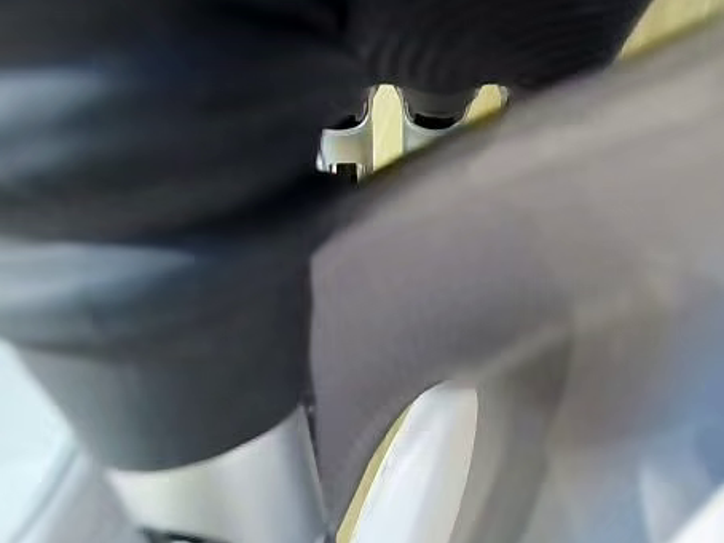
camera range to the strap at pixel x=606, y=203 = 0.092 m
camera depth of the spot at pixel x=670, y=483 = 0.111 m
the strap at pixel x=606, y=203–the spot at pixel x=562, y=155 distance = 0.015 m
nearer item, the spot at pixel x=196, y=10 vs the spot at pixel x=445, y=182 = the spot at pixel x=196, y=10
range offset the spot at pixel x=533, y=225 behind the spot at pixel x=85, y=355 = 0.043 m
